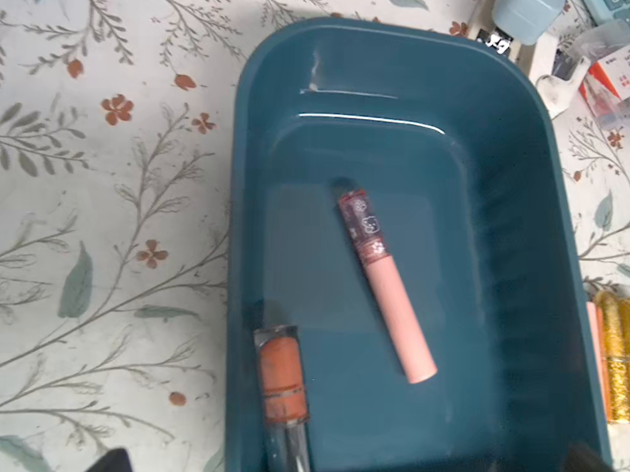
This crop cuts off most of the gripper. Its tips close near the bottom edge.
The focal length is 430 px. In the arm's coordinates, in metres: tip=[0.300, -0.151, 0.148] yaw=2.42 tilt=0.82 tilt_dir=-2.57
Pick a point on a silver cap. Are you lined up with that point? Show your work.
Silver cap: at (284, 400)
Spot straight below the gripper: (277, 418)
Error right in the picture ≈ 0.003 m
Error up in the picture ≈ 0.008 m
Picture right, in the arm's axes = (cos(yaw), sin(yaw)) = (cos(2.42), sin(2.42)) = (-0.751, 0.661)
Picture up, in the arm's axes = (-sin(yaw), cos(yaw)) = (-0.661, -0.751)
Move = error right * picture right + error up * picture up = 0.003 * (-0.751, 0.661) + 0.008 * (-0.661, -0.751) = (-0.008, -0.004) m
Target = tip + move = (0.300, -0.151) + (-0.008, -0.004) = (0.292, -0.155) m
Length of the move = sqrt((-0.008)^2 + (-0.004)^2) = 0.009 m
Lined up (within 0.02 m)? 0.009 < 0.02, so yes
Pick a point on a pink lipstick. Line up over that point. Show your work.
Pink lipstick: at (385, 285)
Spot straight below the gripper: (277, 418)
Error right in the picture ≈ 0.057 m
Error up in the picture ≈ 0.061 m
Picture right, in the arm's axes = (cos(yaw), sin(yaw)) = (cos(2.42), sin(2.42)) = (-0.751, 0.661)
Picture up, in the arm's axes = (-sin(yaw), cos(yaw)) = (-0.661, -0.751)
Move = error right * picture right + error up * picture up = 0.057 * (-0.751, 0.661) + 0.061 * (-0.661, -0.751) = (-0.083, -0.008) m
Target = tip + move = (0.300, -0.151) + (-0.083, -0.008) = (0.217, -0.159) m
Length of the move = sqrt((-0.083)^2 + (-0.008)^2) = 0.083 m
Lined up before the move (within 0.02 m)? 0.083 >= 0.02, so no
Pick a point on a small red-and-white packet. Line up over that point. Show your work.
Small red-and-white packet: at (620, 74)
Spot straight below the gripper: (277, 418)
Error right in the picture ≈ 0.239 m
Error up in the picture ≈ 0.210 m
Picture right, in the arm's axes = (cos(yaw), sin(yaw)) = (cos(2.42), sin(2.42)) = (-0.751, 0.661)
Picture up, in the arm's axes = (-sin(yaw), cos(yaw)) = (-0.661, -0.751)
Move = error right * picture right + error up * picture up = 0.239 * (-0.751, 0.661) + 0.210 * (-0.661, -0.751) = (-0.318, 0.000) m
Target = tip + move = (0.300, -0.151) + (-0.318, 0.000) = (-0.018, -0.151) m
Length of the move = sqrt((-0.318)^2 + 0.000^2) = 0.318 m
Lined up before the move (within 0.02 m)? 0.318 >= 0.02, so no
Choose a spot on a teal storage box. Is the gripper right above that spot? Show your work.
Teal storage box: at (461, 239)
Spot straight below the gripper: (277, 418)
Error right in the picture ≈ 0.112 m
Error up in the picture ≈ 0.092 m
Picture right, in the arm's axes = (cos(yaw), sin(yaw)) = (cos(2.42), sin(2.42)) = (-0.751, 0.661)
Picture up, in the arm's axes = (-sin(yaw), cos(yaw)) = (-0.661, -0.751)
Move = error right * picture right + error up * picture up = 0.112 * (-0.751, 0.661) + 0.092 * (-0.661, -0.751) = (-0.145, 0.005) m
Target = tip + move = (0.300, -0.151) + (-0.145, 0.005) = (0.155, -0.146) m
Length of the move = sqrt((-0.145)^2 + 0.005^2) = 0.145 m
Lined up (within 0.02 m)? 0.145 >= 0.02, so no
